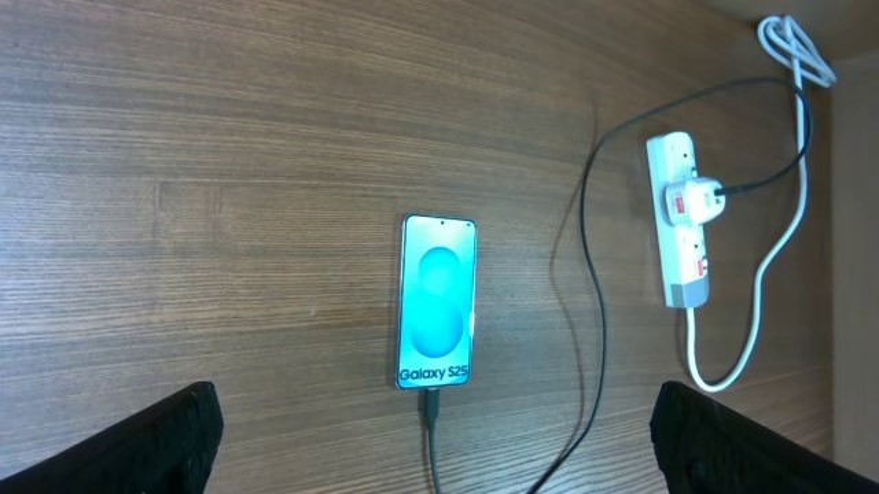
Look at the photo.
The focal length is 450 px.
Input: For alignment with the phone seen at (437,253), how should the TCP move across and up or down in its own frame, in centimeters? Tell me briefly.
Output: Go 0.3 cm to the left and 10.0 cm down.
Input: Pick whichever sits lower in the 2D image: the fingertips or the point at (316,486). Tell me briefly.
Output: In the 2D image, the point at (316,486) appears lower than the fingertips.
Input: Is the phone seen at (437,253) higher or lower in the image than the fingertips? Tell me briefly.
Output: The phone seen at (437,253) is higher in the image.
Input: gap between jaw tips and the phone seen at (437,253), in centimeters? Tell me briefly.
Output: Estimated at 28.9 cm.
